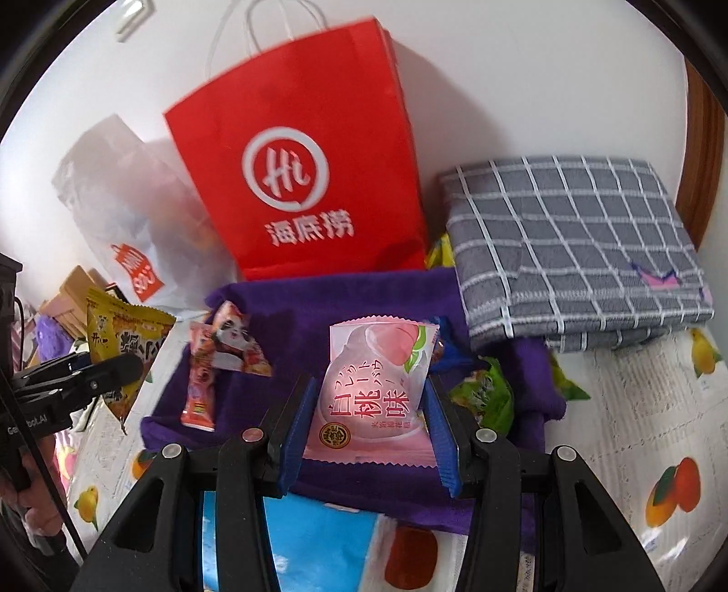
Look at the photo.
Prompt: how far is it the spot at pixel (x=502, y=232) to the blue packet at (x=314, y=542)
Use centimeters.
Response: 27.4cm

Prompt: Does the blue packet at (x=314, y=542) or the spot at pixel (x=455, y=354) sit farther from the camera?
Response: the spot at pixel (x=455, y=354)

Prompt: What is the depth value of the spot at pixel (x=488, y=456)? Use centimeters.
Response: 6.5cm

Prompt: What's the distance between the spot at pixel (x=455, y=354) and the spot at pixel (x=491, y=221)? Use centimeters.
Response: 13.5cm

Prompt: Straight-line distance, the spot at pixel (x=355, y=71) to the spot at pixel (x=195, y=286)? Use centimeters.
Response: 31.1cm

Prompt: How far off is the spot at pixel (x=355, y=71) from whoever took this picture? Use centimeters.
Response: 15.4cm

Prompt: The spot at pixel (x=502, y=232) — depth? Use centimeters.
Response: 23.5cm

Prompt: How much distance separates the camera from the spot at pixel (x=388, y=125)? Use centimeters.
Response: 18.6cm

